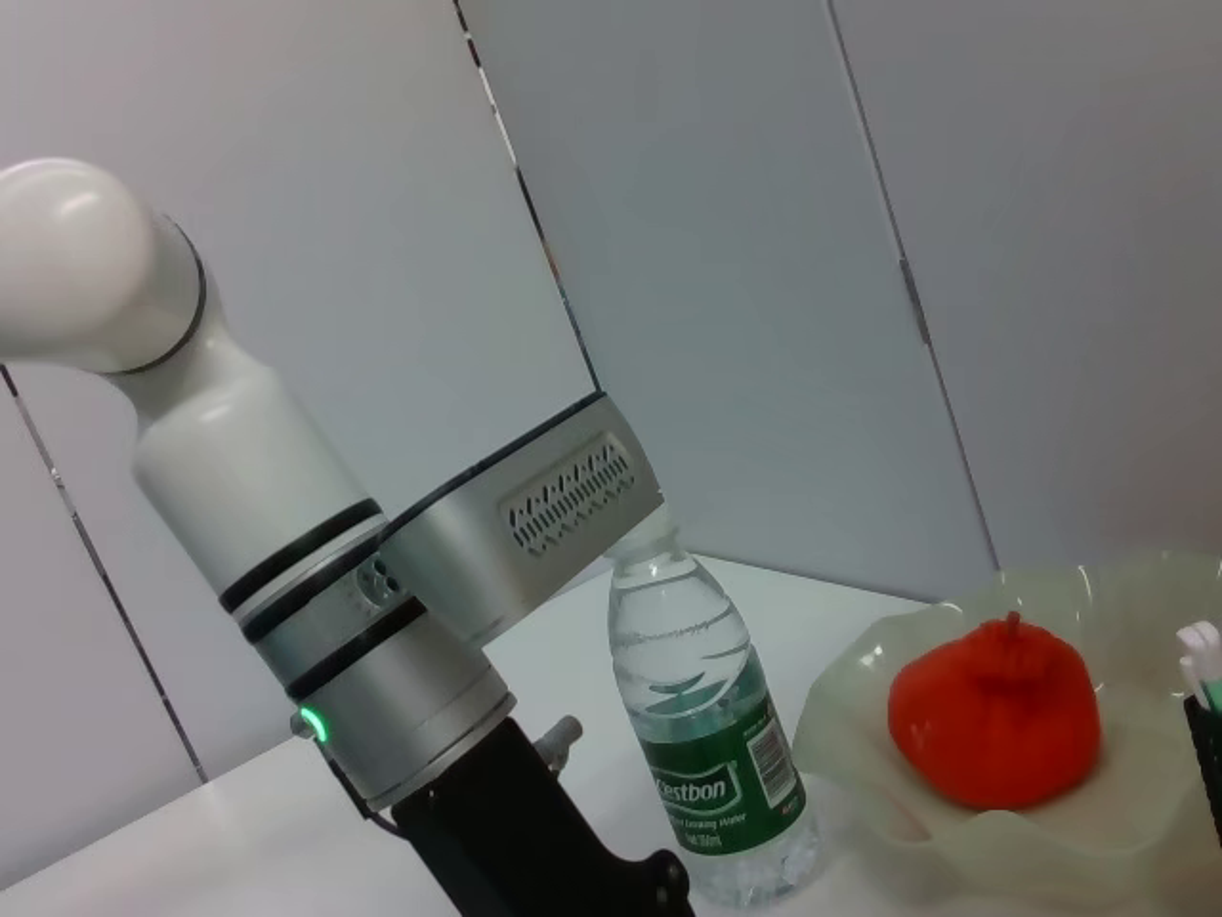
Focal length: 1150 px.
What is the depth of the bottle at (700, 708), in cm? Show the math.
Physical size ≈ 5.6 cm
Endpoints: (636, 732), (764, 685)
Apparent size = √((764 − 636)² + (732 − 685)²) = 136 px
Distance = focal length × physical size ÷ apparent size = 1150 × 5.6 ÷ 136 = 47.4 cm
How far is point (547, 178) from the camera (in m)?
0.90
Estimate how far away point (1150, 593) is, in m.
0.53
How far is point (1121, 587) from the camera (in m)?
0.54
